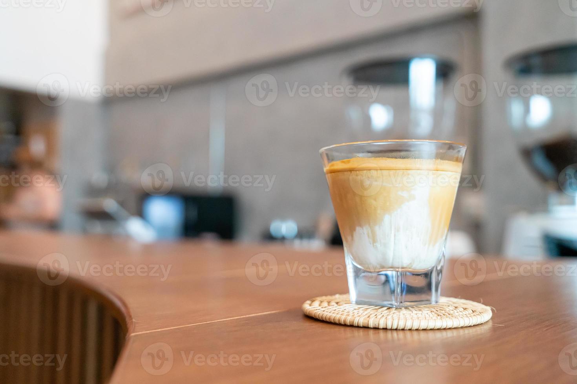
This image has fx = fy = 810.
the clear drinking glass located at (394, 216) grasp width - 6.5 cm.
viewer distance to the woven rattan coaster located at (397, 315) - 42.2 cm.
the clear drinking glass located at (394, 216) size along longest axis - 9.4 cm.
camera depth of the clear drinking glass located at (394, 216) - 46.1 cm.
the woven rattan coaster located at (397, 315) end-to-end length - 9.8 cm.
